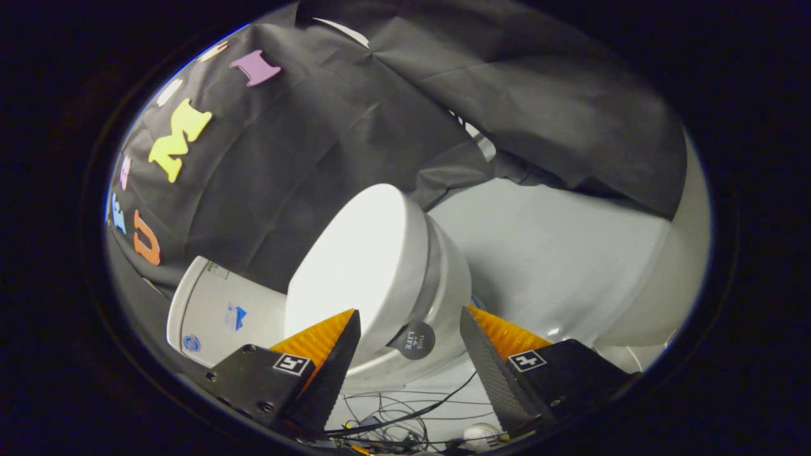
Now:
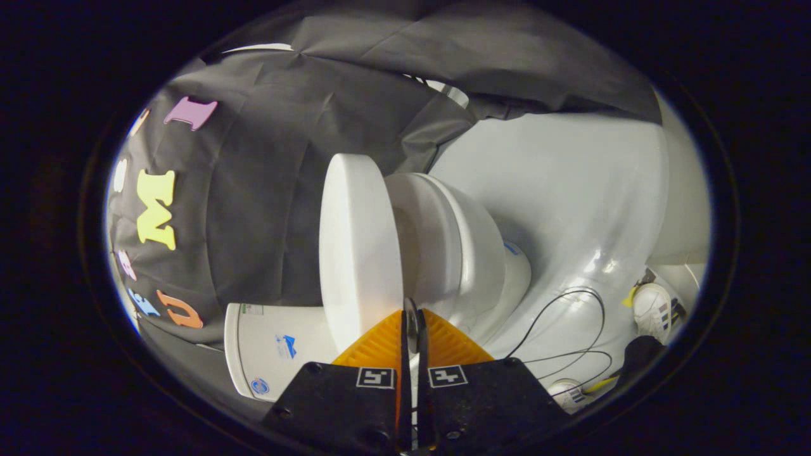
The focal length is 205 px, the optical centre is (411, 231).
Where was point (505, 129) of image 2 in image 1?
[515, 194]
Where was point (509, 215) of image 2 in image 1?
[487, 275]
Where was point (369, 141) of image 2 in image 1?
[390, 161]
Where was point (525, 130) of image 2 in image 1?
[534, 201]
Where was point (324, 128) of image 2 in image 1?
[356, 134]
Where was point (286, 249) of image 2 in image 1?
[270, 230]
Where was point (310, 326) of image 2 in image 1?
[265, 308]
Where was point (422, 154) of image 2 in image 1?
[431, 192]
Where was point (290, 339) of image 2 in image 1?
[241, 312]
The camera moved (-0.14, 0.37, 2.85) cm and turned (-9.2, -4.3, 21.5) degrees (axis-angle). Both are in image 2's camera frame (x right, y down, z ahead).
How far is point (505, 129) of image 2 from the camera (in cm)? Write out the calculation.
Same point in image 1: (515, 194)
Lens distortion: too large to triangulate
Estimated depth ≈ 65.8 cm
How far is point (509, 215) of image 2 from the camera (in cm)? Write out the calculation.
Same point in image 1: (487, 275)
Lens distortion: too large to triangulate
Estimated depth ≈ 59.5 cm
